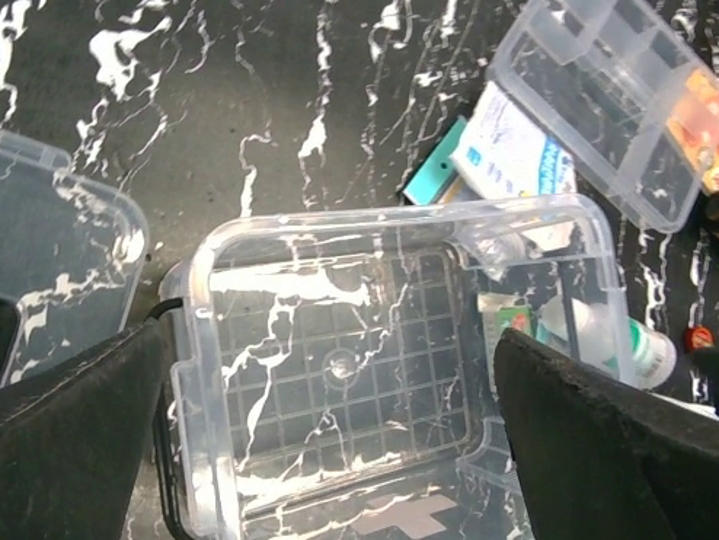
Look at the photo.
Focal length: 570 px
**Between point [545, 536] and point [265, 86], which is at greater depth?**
Point [265, 86]

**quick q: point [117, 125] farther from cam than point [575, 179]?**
No

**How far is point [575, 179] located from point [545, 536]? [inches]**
15.3 inches

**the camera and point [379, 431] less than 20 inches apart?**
Yes

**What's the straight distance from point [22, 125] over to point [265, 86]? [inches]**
5.5 inches

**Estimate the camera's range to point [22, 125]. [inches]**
11.4 inches

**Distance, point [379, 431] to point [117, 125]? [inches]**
9.5 inches

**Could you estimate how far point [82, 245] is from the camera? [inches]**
11.7 inches

